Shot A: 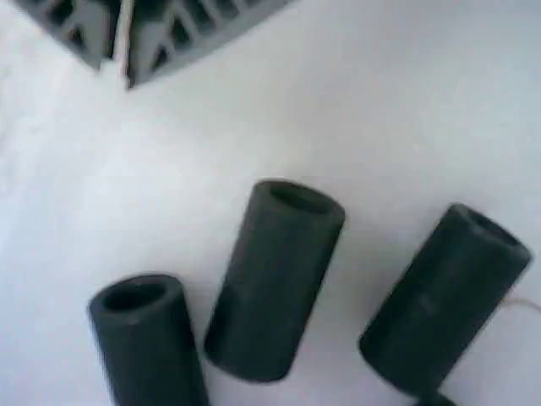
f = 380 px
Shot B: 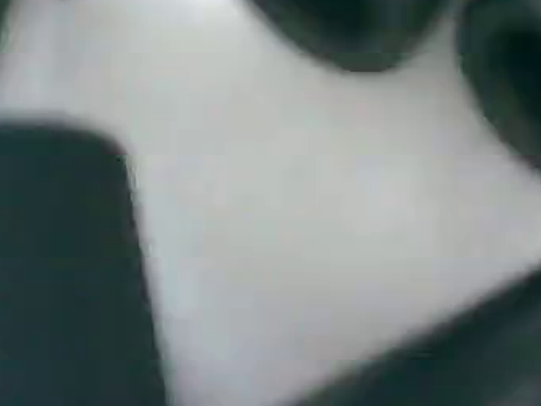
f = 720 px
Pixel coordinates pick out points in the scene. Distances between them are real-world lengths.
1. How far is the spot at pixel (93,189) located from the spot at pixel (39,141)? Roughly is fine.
Around 13 millimeters, point to point.
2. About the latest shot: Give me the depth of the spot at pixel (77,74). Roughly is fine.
The spot at pixel (77,74) sits about 143 millimeters away.
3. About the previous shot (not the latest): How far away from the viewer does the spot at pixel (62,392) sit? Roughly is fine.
Roughly 145 millimeters.
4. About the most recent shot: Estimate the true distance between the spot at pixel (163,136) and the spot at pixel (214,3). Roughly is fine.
It's about 28 millimeters.
